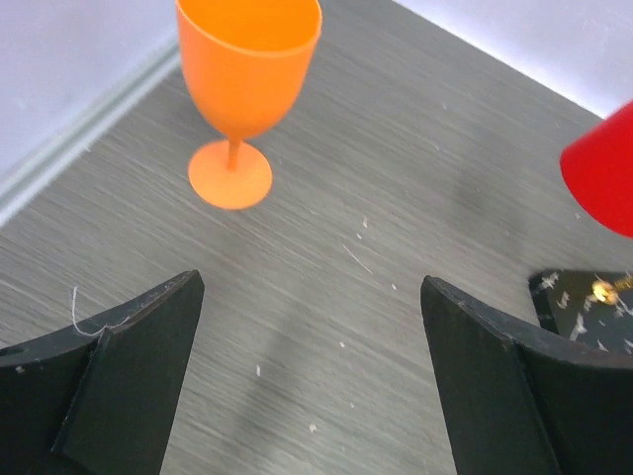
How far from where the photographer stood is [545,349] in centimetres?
7.8

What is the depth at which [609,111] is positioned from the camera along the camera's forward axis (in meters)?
0.561

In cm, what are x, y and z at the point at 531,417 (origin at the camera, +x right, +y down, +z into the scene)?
(4.2, 3.5, 7.5)

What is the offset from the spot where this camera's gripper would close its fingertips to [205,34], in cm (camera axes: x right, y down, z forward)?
(-5.4, -12.0, 4.4)

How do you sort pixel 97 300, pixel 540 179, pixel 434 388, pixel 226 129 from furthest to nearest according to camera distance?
pixel 540 179 → pixel 434 388 → pixel 97 300 → pixel 226 129

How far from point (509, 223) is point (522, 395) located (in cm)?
38.1

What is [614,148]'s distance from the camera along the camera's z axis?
0.238 metres

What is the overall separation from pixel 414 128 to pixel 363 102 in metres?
0.066

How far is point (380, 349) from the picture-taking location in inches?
12.49

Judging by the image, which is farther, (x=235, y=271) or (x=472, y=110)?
(x=472, y=110)

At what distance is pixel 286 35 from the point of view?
25.3 centimetres

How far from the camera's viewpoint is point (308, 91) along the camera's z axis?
16.87 inches

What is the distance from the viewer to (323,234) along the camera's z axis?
0.353 m

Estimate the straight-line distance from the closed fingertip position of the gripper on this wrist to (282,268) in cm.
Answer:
18.0

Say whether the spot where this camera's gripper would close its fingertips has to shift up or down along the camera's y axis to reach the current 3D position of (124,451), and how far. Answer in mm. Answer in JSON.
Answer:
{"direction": "down", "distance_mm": 33}

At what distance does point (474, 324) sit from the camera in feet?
0.330

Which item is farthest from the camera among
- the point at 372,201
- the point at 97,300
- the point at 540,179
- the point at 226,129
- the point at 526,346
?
the point at 540,179

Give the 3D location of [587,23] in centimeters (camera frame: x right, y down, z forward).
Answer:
(35.6, -28.3, 50.2)

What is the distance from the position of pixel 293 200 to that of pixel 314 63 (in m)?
0.192

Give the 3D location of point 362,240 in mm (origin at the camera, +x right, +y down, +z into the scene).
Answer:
(43, 2, 360)

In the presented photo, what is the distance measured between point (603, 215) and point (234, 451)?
291 mm

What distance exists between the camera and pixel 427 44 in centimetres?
52.8

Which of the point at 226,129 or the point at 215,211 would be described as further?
the point at 215,211

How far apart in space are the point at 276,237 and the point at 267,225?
0.045 ft

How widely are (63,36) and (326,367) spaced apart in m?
0.357

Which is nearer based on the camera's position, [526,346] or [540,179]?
[526,346]

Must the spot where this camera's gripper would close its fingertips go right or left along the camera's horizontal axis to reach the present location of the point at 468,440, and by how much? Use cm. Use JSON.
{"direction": "right", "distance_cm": 4.3}
